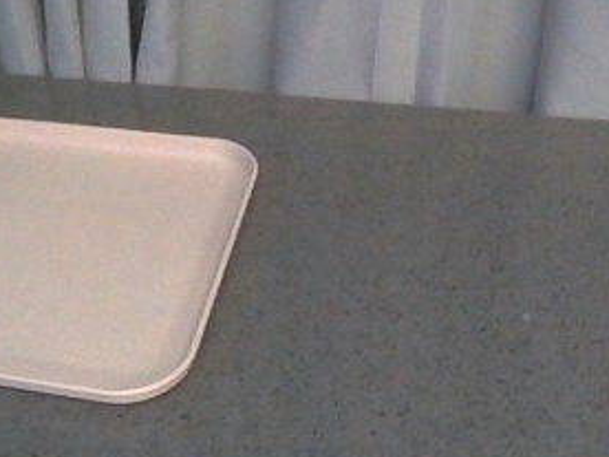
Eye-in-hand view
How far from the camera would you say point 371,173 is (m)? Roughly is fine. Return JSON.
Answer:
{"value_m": 0.58}
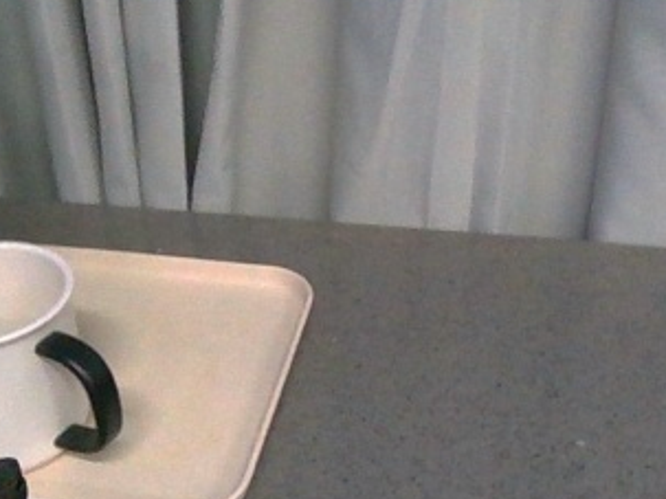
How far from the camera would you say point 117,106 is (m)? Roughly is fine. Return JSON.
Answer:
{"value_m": 0.65}
